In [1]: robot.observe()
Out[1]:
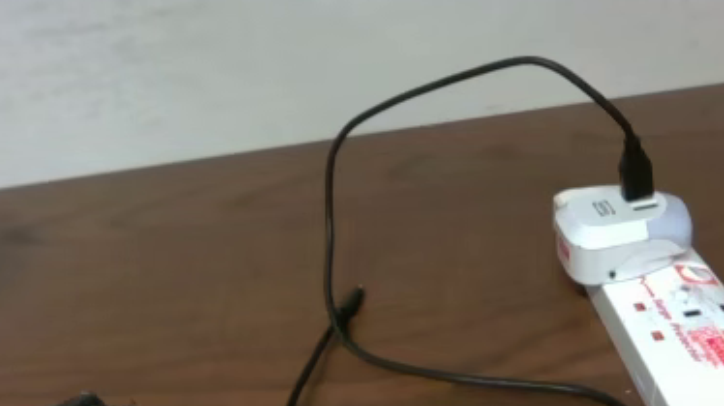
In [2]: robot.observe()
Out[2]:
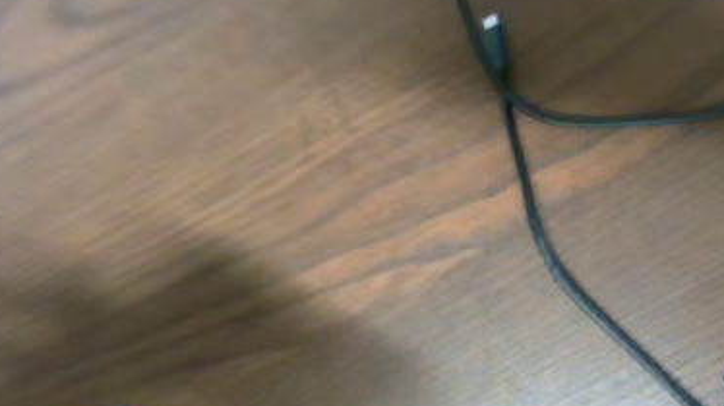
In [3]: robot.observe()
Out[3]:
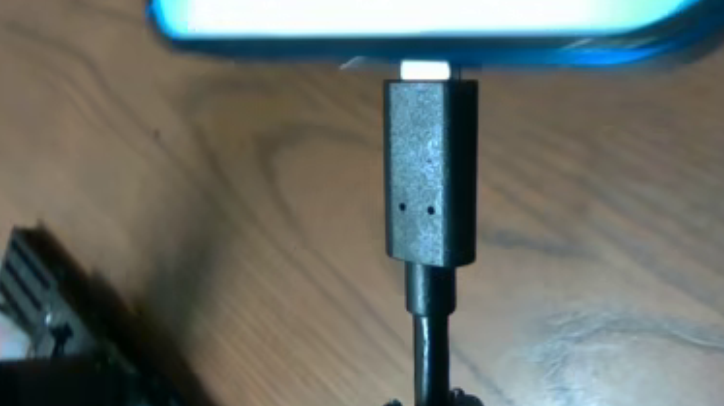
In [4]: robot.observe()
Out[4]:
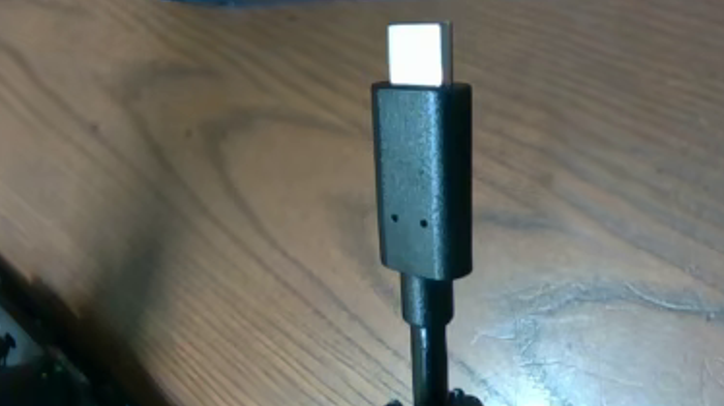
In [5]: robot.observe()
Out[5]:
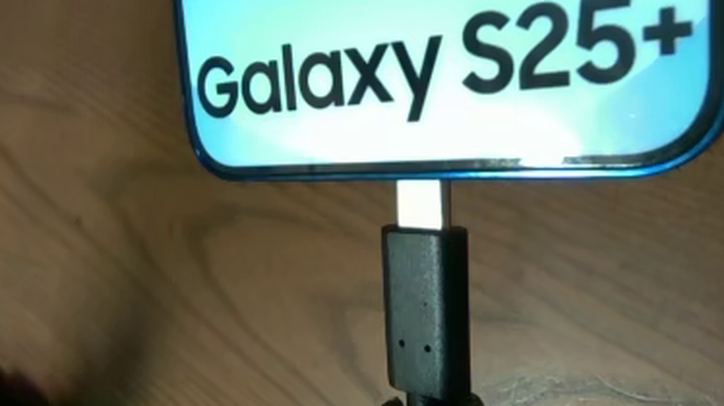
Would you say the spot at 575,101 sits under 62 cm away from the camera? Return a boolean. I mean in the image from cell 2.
True
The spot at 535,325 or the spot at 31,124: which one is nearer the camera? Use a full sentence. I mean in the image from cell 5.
Of the spot at 535,325 and the spot at 31,124, the lower depth value goes to the spot at 535,325.
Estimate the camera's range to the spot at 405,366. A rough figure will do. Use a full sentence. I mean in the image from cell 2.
The depth of the spot at 405,366 is 30 cm.
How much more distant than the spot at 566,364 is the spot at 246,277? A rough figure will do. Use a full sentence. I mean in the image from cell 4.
The difference in camera distance, the spot at 246,277 minus the spot at 566,364, is 11 cm.
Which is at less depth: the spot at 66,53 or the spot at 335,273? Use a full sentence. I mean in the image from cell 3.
Between the spot at 335,273 and the spot at 66,53, the nearer to the camera turns out to be the spot at 335,273.
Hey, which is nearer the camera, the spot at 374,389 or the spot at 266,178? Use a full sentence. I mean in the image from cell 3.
Of the spot at 374,389 and the spot at 266,178, nearest the camera position is the spot at 374,389.
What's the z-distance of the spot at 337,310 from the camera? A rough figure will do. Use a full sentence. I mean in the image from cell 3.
The scene depth at the spot at 337,310 is 33 cm.
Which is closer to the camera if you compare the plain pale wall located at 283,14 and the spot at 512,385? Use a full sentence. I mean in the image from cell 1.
The plain pale wall located at 283,14 and the spot at 512,385 differ in depth, and the closer of them is the spot at 512,385.
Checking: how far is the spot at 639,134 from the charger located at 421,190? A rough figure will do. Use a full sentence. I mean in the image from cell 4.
distance from the spot at 639,134 to the charger located at 421,190 is roughly 18 cm
